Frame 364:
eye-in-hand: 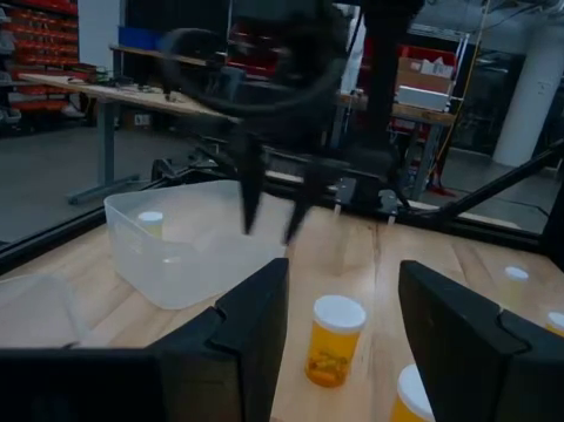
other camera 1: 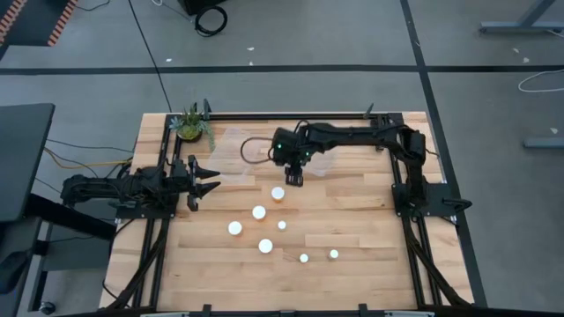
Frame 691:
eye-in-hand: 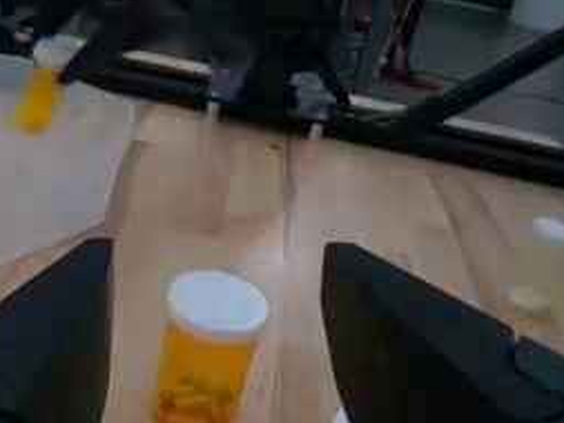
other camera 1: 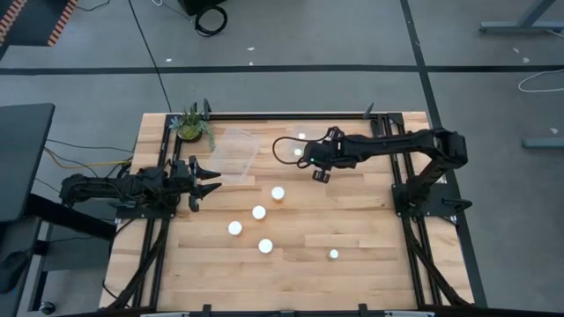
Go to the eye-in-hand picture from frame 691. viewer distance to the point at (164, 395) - 13 in
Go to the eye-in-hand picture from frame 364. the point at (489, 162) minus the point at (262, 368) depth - 182 in
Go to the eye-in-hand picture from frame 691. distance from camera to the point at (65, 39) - 17 in
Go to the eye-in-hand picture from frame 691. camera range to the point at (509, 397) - 3 in
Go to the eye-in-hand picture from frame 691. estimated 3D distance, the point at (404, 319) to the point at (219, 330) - 9 in
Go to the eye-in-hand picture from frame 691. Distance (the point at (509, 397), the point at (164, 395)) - 11 in
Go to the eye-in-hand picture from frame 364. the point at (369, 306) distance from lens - 18 in
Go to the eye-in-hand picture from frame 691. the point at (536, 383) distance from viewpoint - 3 in
